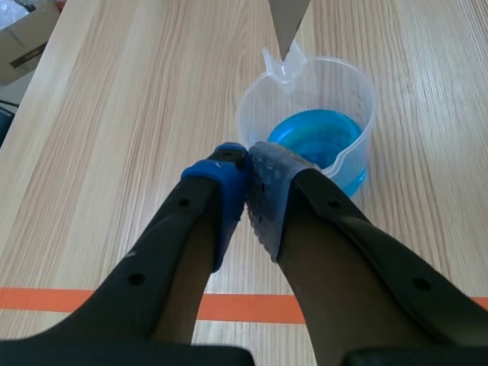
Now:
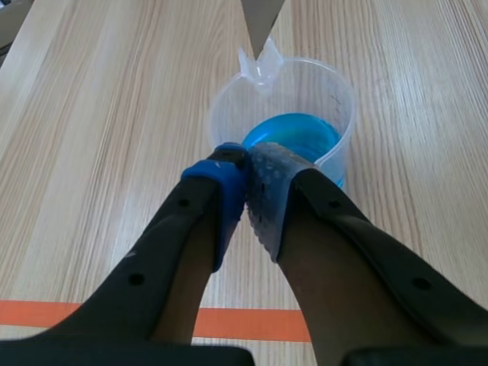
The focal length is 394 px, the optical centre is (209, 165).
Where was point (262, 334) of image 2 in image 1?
[292, 318]
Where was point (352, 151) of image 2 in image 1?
[374, 144]
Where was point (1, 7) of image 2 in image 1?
[26, 14]
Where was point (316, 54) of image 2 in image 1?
[338, 52]
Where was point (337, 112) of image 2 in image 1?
[359, 107]
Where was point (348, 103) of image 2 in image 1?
[370, 98]
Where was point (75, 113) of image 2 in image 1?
[106, 114]
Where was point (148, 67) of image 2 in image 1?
[174, 69]
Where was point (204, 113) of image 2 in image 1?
[229, 111]
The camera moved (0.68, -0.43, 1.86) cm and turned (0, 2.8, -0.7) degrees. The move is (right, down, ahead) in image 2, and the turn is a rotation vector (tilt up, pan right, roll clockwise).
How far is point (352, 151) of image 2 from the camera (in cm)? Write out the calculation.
Match in image 1: (374, 144)
Lens distortion: small
Without the rotation = (374, 144) rotated by (0, -2.8, 0.7) degrees = (352, 146)
Disparity in y = 146 - 151 = -5 px, too small to triangulate
Estimated depth ≈ 31.5 cm
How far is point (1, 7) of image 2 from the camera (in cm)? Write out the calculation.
Match in image 1: (26, 14)
Lens distortion: small
Without the rotation = (26, 14) rotated by (0, -2.8, 0.7) degrees = (4, 8)
Disparity in x = 4 - 1 = 3 px, too small to triangulate
Estimated depth ≈ 187.5 cm
